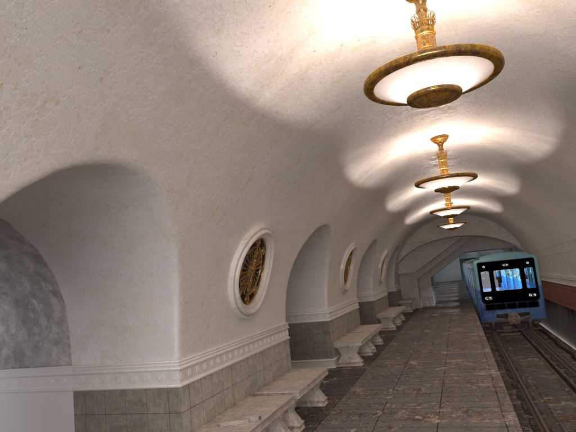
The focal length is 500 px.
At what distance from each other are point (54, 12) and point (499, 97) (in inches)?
214

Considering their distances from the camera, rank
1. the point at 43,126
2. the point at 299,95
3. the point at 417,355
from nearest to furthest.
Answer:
the point at 43,126 < the point at 299,95 < the point at 417,355

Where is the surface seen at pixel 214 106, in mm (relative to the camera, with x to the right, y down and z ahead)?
(-607, -899, 4097)

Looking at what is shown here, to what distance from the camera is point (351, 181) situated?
8.68 meters

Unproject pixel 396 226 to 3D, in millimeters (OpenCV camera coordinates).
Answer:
(3619, 348, 16670)

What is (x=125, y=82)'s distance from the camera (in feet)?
10.5

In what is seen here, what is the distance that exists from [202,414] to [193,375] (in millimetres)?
430

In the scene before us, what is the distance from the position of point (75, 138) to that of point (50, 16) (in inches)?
32.1

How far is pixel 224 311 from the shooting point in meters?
5.90

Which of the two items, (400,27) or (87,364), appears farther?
(87,364)

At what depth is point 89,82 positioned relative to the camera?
2.97m

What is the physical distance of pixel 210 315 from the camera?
18.3 ft

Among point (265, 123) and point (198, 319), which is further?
point (198, 319)

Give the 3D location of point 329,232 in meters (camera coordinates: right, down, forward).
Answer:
(0.81, 0.32, 9.81)

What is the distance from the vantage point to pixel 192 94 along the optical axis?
3782 mm

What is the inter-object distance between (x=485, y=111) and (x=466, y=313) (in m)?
13.5

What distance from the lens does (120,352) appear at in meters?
5.12

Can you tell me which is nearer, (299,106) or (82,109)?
(82,109)

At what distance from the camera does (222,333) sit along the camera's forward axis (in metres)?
5.84

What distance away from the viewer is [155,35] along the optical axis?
10.1 ft

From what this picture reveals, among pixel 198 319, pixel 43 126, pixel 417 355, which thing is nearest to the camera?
pixel 43 126

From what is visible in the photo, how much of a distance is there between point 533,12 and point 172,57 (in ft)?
9.86

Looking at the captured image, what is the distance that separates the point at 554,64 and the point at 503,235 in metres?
17.5
